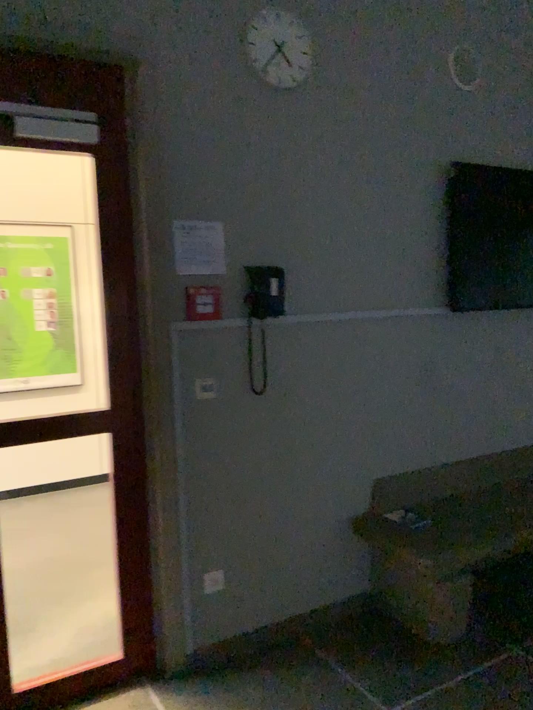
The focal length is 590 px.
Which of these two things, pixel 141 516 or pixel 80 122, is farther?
pixel 141 516

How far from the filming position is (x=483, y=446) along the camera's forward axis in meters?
3.22

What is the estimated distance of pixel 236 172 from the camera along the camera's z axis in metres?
2.41

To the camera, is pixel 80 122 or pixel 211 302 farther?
pixel 211 302

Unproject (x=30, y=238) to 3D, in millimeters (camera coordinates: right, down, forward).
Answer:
(-1794, -831, 4504)

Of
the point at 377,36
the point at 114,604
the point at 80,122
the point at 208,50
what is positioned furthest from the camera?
the point at 114,604

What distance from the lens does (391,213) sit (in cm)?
283

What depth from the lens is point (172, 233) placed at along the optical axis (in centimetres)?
230

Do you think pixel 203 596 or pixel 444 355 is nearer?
pixel 203 596

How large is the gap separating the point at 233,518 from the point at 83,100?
175cm

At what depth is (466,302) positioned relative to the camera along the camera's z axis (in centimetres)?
301

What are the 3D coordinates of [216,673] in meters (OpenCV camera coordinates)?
(-0.19, 1.29, 2.33)

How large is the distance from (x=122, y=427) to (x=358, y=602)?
4.72 ft

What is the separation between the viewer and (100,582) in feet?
10.5

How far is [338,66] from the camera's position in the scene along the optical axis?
2.61 metres

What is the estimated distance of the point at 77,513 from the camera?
4.11 m

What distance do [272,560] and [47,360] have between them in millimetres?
2799

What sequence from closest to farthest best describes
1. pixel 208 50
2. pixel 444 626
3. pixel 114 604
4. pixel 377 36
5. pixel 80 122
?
pixel 80 122 → pixel 208 50 → pixel 444 626 → pixel 377 36 → pixel 114 604

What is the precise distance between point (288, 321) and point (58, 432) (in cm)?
105

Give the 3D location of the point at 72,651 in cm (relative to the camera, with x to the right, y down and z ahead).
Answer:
(-84, 132, 256)

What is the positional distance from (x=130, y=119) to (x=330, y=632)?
2.30 m

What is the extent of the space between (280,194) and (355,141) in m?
0.48

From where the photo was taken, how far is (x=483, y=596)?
9.31 feet
